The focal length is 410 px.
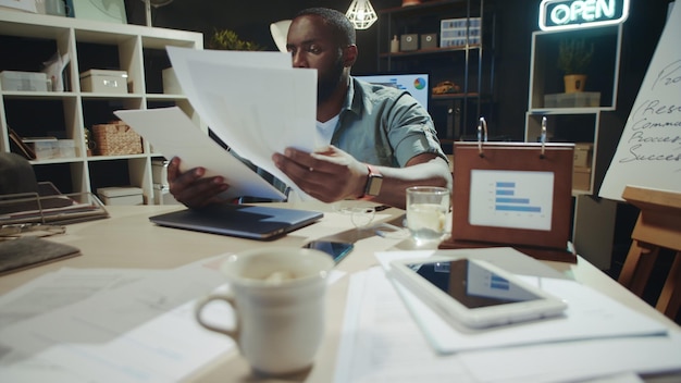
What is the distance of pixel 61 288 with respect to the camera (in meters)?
0.61

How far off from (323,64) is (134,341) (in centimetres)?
132

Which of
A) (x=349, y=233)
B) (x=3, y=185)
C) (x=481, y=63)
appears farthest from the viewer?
(x=481, y=63)

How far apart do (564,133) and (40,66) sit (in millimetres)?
3798

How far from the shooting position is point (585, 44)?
307 cm

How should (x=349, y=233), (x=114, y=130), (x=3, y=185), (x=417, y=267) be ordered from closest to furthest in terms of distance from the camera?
(x=417, y=267)
(x=349, y=233)
(x=3, y=185)
(x=114, y=130)

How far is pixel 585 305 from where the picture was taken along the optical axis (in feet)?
1.68

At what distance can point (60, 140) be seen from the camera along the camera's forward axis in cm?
247

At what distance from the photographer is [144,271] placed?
678mm

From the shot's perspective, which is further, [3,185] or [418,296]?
[3,185]

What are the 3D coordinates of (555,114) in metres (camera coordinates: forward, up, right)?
(3.17, 0.60, 1.67)

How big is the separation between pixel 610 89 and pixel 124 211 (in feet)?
11.1

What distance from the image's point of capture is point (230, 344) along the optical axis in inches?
17.8

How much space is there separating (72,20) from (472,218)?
8.72ft

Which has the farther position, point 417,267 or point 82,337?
point 417,267

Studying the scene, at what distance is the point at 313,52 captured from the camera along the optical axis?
1565mm

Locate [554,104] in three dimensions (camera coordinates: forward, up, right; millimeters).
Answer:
(2930, 622, 1537)

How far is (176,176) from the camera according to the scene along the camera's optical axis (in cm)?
105

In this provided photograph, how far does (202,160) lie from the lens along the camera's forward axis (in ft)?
3.15

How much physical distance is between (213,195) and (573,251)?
836mm

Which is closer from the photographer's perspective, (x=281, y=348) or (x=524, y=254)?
(x=281, y=348)

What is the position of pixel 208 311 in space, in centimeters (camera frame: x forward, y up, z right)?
(50, -15, -16)

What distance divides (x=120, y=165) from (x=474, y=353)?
3.26m
